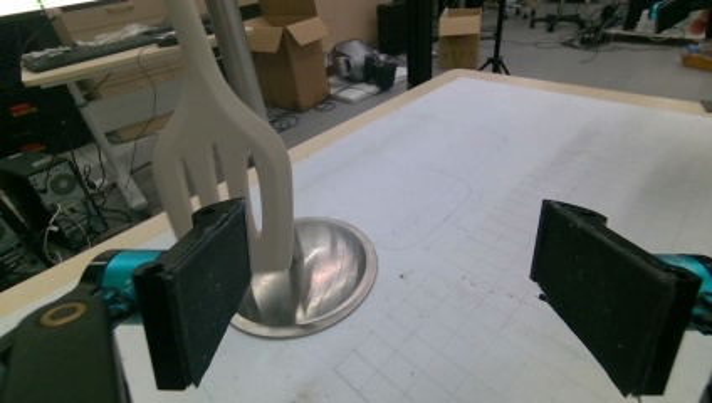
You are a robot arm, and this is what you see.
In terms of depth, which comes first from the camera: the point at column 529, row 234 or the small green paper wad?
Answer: No small green paper wad in view, so I can't say.
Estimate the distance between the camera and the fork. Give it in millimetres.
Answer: Estimated at 185 mm.
